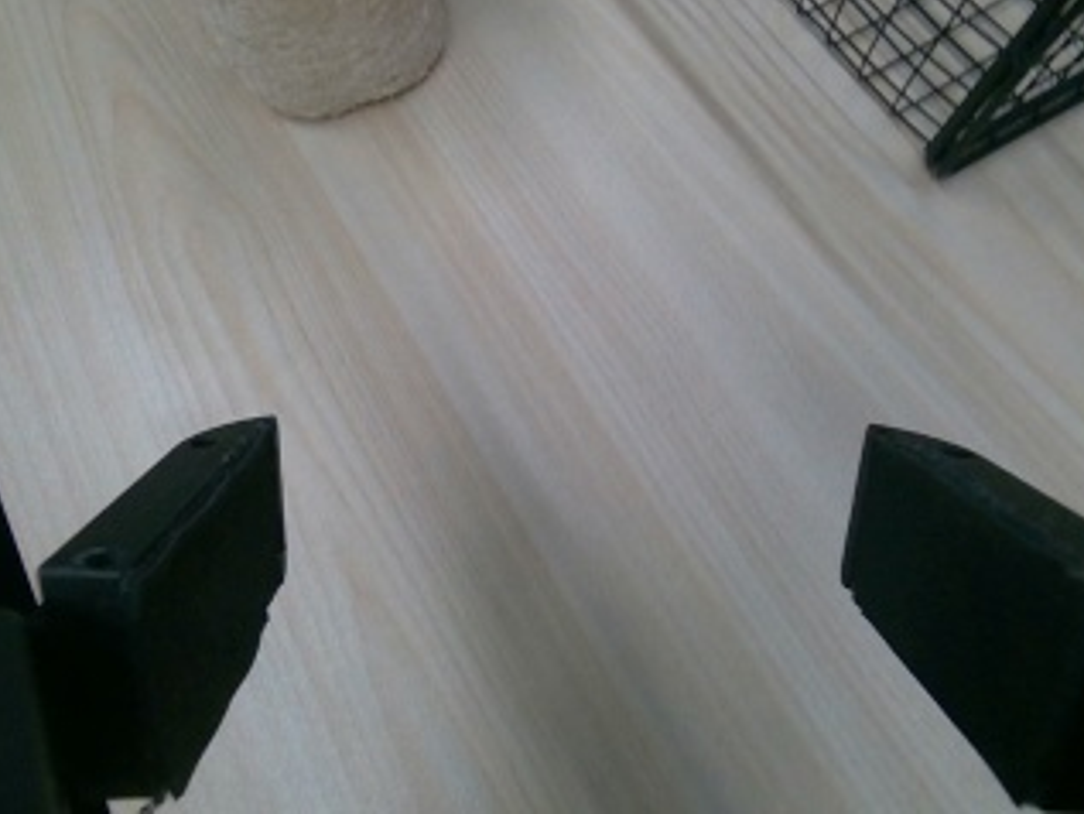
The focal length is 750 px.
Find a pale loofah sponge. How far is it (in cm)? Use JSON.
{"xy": [333, 53], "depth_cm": 18.8}
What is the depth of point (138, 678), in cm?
6.4
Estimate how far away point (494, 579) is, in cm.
16.7
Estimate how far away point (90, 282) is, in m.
0.196
